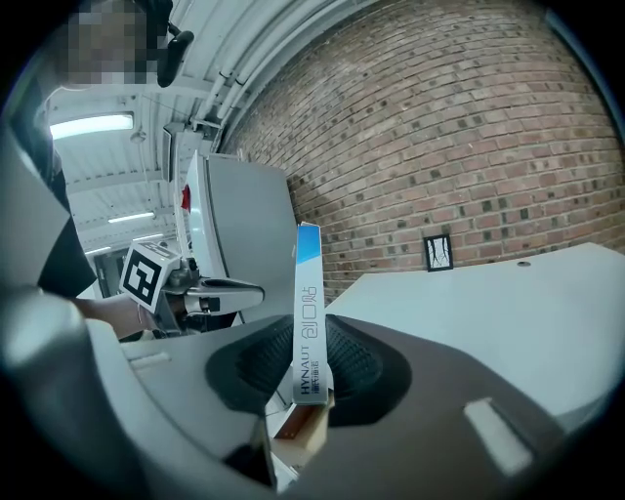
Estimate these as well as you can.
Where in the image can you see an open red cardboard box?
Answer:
Not in view.
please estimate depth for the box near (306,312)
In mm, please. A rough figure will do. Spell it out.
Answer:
One hundred one millimetres.
